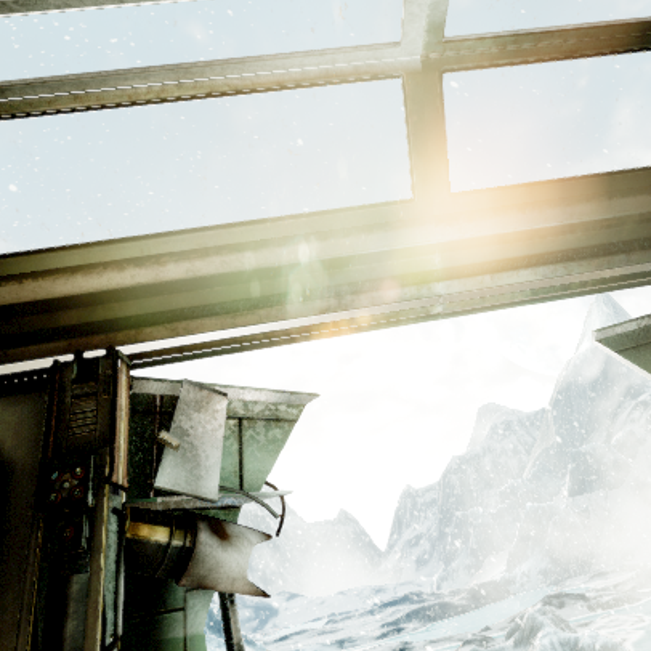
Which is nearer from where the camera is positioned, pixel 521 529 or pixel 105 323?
pixel 105 323

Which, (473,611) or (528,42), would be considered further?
(473,611)

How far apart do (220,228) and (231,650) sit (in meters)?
2.16

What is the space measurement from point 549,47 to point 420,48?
0.65 m

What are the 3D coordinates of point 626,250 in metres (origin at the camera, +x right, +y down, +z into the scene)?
(1.69, -0.42, 2.71)

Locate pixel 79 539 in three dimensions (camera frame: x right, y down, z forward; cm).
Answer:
(-97, 85, 219)

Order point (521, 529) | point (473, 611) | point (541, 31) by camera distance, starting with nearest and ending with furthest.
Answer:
point (541, 31) → point (473, 611) → point (521, 529)

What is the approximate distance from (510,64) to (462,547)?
59.5 m

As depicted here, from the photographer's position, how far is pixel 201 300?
8.75ft

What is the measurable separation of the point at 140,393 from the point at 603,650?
1273 cm

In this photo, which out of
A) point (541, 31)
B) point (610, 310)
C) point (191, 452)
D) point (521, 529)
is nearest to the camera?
point (541, 31)

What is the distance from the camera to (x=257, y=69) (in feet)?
7.64

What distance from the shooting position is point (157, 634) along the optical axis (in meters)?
2.61

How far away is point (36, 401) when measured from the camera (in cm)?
268

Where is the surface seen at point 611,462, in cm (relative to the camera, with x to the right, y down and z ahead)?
(2659, 1263, 4559)

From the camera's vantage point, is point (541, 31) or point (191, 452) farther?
point (191, 452)

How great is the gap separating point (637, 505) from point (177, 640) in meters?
48.0

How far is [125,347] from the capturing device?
8.92ft

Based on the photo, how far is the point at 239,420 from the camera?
335cm

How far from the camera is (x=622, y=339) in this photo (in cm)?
341

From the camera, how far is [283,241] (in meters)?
2.59

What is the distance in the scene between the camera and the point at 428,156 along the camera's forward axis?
98.4 inches

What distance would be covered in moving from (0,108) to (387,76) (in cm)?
172
